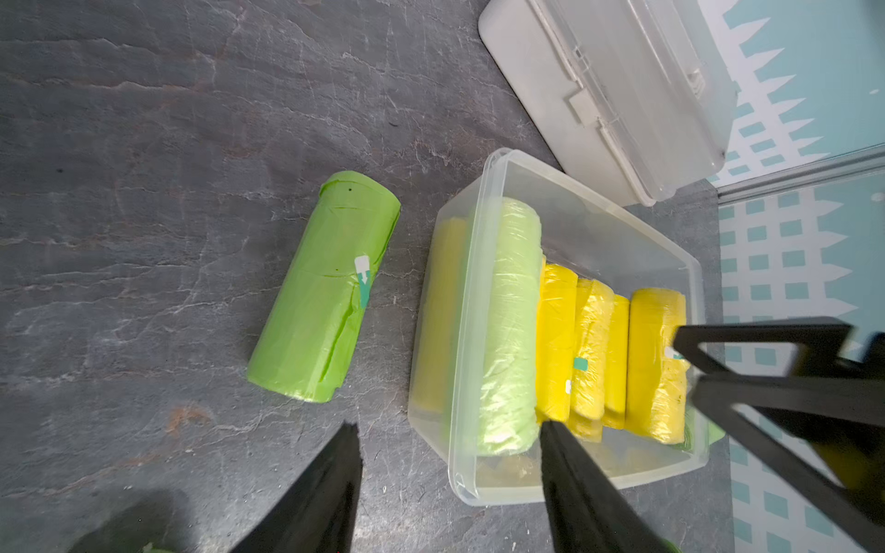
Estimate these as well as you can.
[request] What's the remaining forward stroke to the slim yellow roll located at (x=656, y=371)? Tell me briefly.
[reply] I'd say 16.4cm.
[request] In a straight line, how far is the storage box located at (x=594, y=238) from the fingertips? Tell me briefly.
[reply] It measures 26.3cm.
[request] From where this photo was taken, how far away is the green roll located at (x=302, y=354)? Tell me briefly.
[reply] I'd say 16.1cm.
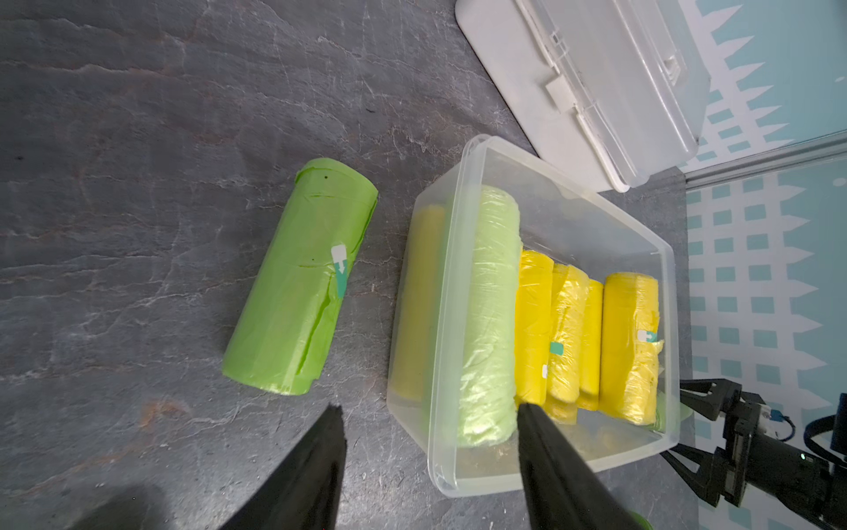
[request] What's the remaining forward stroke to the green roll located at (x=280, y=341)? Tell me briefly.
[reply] I'd say 5.6cm.
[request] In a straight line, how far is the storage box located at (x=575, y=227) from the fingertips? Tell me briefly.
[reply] It measures 26.5cm.
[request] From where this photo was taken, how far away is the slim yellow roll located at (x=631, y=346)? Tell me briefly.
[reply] I'd say 29.6cm.
